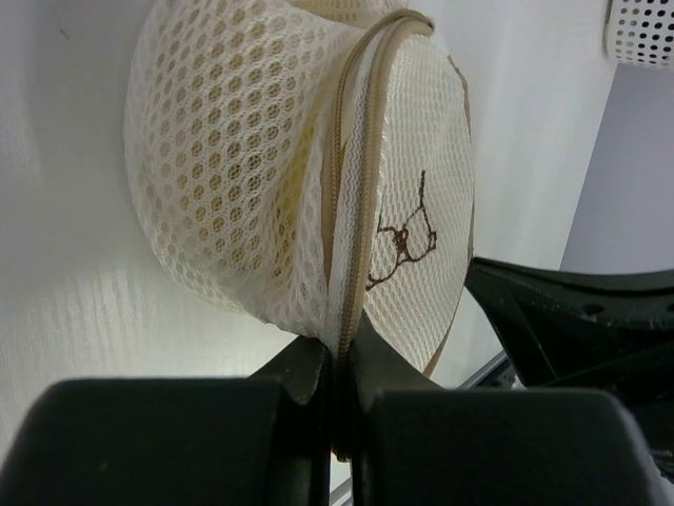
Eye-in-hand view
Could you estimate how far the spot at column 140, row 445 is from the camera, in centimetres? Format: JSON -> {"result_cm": 3.2}
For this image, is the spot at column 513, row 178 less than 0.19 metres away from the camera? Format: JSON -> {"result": false}
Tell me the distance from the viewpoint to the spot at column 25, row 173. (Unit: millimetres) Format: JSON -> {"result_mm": 120}
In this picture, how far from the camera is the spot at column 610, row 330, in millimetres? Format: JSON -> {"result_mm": 186}
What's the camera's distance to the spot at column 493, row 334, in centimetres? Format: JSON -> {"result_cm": 50.9}
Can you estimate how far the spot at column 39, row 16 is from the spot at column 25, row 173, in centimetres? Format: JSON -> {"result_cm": 4.3}
